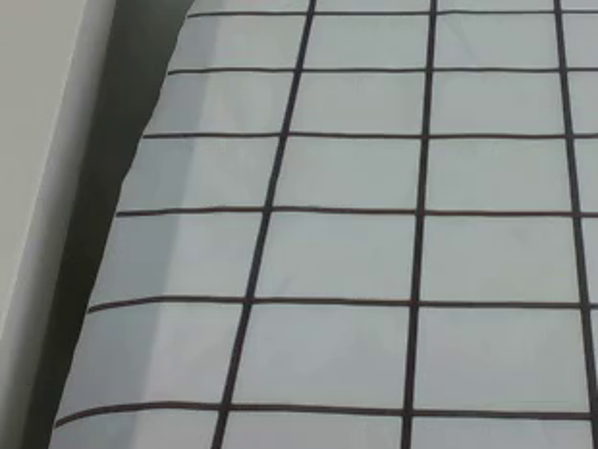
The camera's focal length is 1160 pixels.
At what distance from the camera does point (x=415, y=166) appear?
Answer: 40.8 centimetres
Please tell me the depth of point (x=265, y=290) as seen from the camera.
Answer: 37.1 centimetres
Which object lies further away from the lens, point (x=190, y=176) or point (x=460, y=380)?
Answer: point (x=190, y=176)
distance from camera to point (x=504, y=424)?
Answer: 32.3 centimetres
